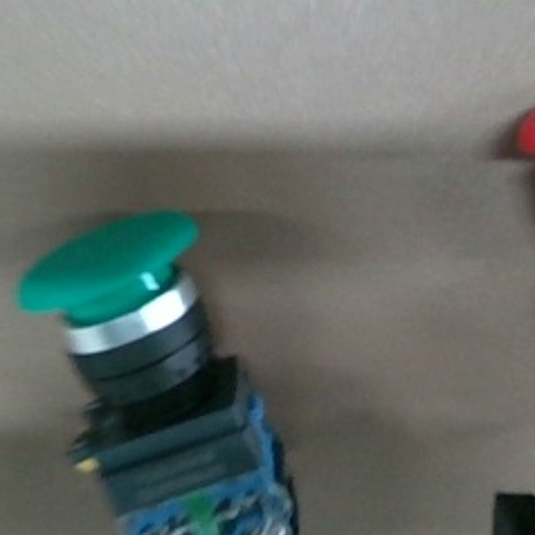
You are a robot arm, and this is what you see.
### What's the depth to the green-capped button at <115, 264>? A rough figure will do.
around 18 cm

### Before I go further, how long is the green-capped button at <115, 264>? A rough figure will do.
around 4 cm

